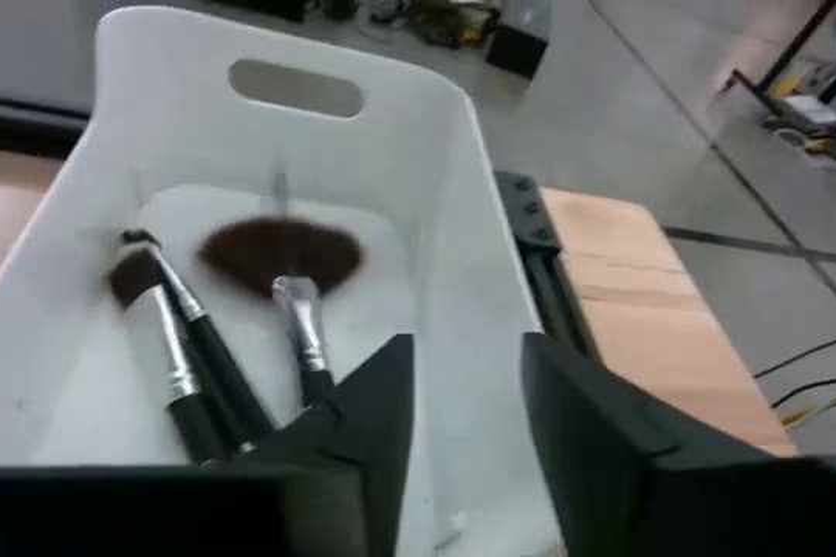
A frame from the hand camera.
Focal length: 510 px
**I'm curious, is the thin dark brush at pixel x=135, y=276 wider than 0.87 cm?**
yep

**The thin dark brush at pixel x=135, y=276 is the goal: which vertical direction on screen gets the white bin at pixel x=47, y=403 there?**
up

